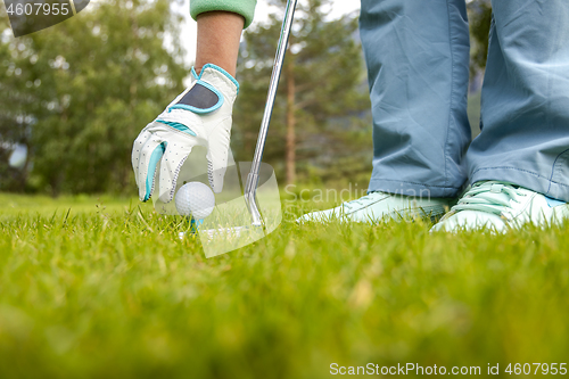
(1) For a two-finger grasp, how wide is the white golf ball @ (x=195, y=200)?
A: 2.0 cm B: 9.3 cm C: 4.3 cm
Solution: C
(2) Hey, how wide's the white golf glove @ (x=187, y=133)?
A: 2.7 cm B: 9.0 cm C: 4.9 cm D: 16.4 cm
Solution: B
(3) For this image, determine the depth of the sneaker @ (x=381, y=209).
A: 118.1 cm B: 62.3 cm
Solution: B
